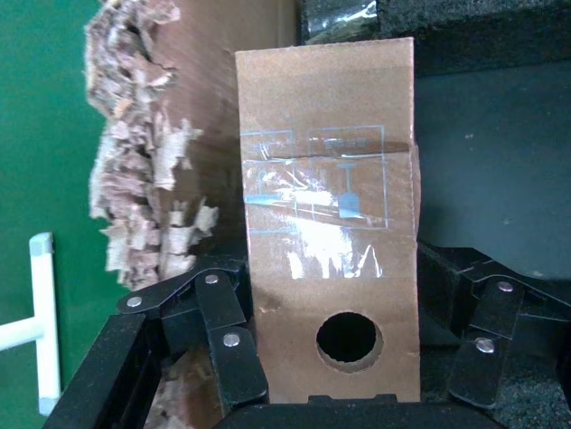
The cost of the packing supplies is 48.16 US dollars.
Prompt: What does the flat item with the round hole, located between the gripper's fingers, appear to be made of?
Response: Brown corrugated cardboard

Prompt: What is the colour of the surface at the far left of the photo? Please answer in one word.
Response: Green

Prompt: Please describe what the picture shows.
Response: A black robotic gripper is positioned around a brown cardboard piece with a round hole and clear tape, beside torn cardboard and a dark tray-like area on the right.

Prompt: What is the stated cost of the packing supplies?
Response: The stated cost of the packing supplies is 48.16 US dollars.

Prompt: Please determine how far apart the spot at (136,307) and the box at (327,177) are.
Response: ~6.8 centimetres

